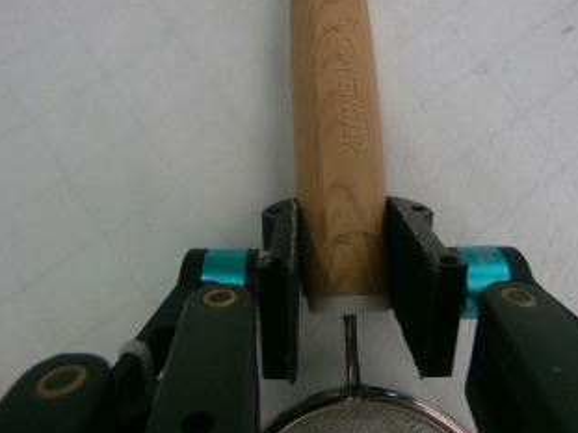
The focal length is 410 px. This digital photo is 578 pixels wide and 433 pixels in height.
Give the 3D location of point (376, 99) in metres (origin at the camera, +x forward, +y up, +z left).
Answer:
(0.099, 0.029, -0.022)

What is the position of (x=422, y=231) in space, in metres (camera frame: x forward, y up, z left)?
(0.077, -0.003, -0.026)

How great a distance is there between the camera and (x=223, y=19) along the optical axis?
129 millimetres

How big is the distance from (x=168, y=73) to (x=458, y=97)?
0.09 metres

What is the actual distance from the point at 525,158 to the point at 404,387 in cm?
7.8

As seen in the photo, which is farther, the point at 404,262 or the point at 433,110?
the point at 433,110

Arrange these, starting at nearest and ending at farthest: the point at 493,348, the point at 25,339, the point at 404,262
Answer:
1. the point at 493,348
2. the point at 404,262
3. the point at 25,339

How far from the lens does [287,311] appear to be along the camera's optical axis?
0.07m

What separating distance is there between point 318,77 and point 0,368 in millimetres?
114

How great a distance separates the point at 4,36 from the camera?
12.6 centimetres

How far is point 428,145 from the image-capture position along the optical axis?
0.12 m

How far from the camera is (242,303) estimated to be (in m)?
0.07

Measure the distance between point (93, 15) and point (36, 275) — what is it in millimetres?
81

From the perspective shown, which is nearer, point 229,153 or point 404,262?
point 404,262

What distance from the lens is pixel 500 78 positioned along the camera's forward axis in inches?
4.99

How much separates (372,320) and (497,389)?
0.05 metres

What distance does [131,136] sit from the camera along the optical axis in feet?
0.40

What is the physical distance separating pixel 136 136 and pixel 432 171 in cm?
8.9

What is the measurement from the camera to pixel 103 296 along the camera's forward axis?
0.375ft

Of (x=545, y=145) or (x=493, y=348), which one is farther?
(x=545, y=145)

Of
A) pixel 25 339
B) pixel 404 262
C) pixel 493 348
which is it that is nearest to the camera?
pixel 493 348

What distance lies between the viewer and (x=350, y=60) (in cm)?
9.8

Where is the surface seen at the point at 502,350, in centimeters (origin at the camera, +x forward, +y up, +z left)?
(5.7, -1.9, -3.1)
